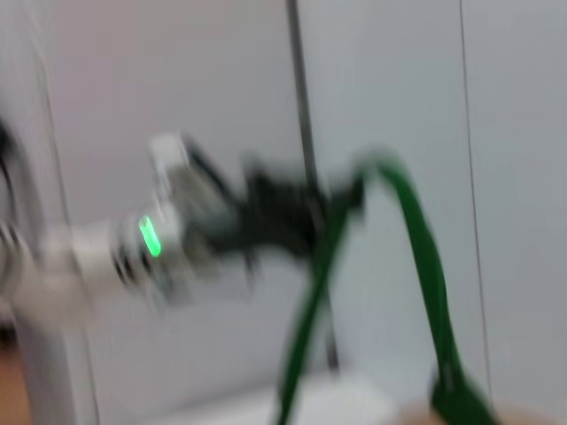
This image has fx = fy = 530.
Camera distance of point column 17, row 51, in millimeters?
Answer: 702 mm
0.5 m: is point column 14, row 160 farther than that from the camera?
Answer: yep
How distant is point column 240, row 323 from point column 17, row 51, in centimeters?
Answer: 49.2 cm
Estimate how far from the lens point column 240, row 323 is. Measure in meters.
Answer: 0.842 m
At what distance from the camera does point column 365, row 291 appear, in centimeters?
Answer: 77.2 cm
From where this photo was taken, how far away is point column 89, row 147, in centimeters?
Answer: 74.6 cm
